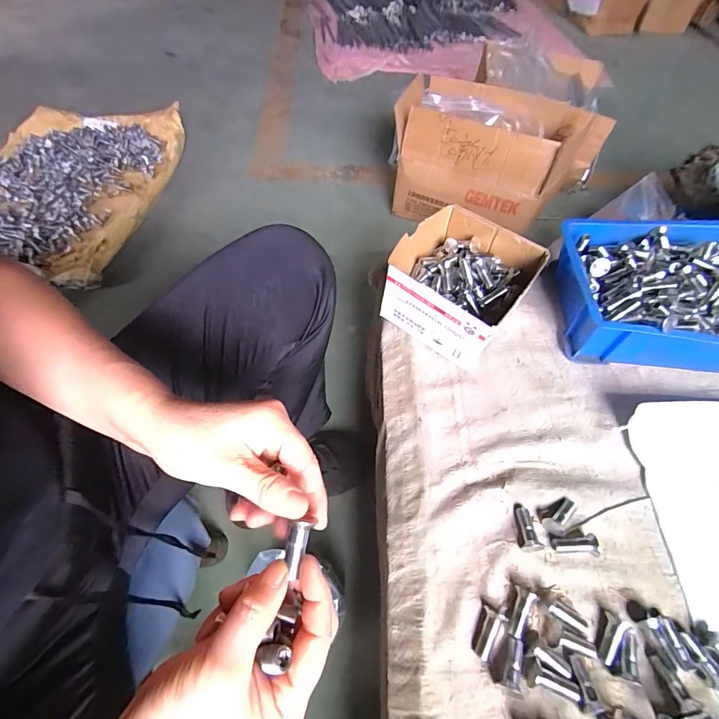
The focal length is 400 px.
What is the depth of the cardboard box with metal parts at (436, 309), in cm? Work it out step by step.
Edge pixels: (493, 222), (417, 341)
Real span: about 16.6 cm
Span in pixels = sqrt((493 - 417)^2 + (341 - 222)^2) = 141 px
Depth = focal length * real span / span in pixels = 400 * 16.6 / 141 = 47.1 cm
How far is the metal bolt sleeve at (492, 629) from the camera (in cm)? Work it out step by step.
Edge pixels: (496, 609), (481, 661)
Real span: about 4.2 cm
Span in pixels = sqrt((496 - 481)^2 + (661 - 609)^2) = 54 px
Depth = focal length * real span / span in pixels = 400 * 4.2 / 54 = 31.1 cm
